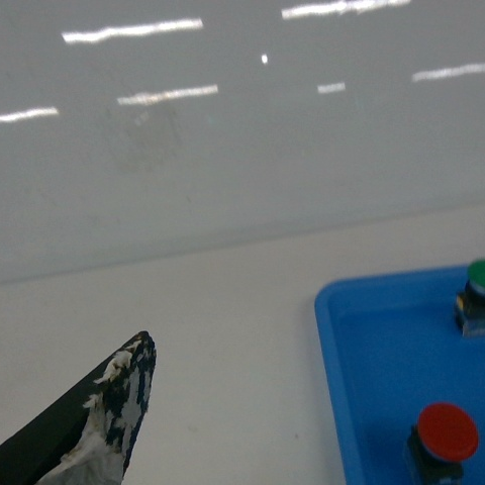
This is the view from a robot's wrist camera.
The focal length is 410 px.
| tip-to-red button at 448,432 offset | 92 millimeters right / 160 millimeters down / 89 millimeters forward. |
